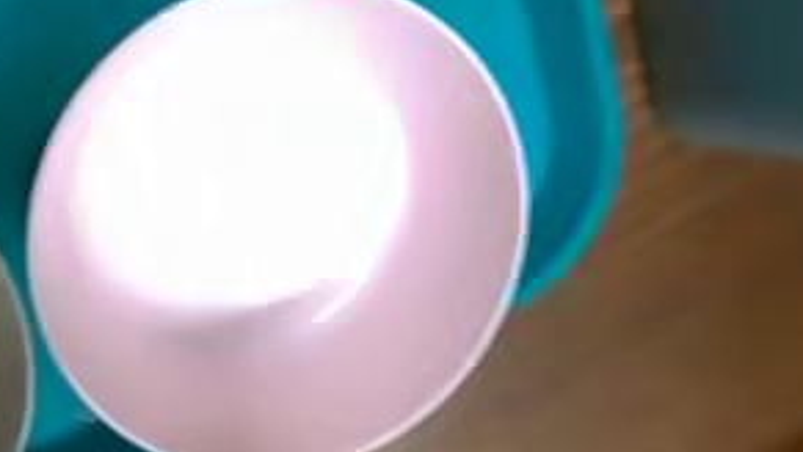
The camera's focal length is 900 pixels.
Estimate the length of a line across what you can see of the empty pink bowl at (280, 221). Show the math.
True size ≈ 12.2 cm
Opposite edges: (28, 224), (528, 224)
Apparent size = 528 - 28 = 500 px
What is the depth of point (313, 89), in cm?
23.7
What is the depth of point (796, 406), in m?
0.335
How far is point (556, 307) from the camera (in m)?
0.295
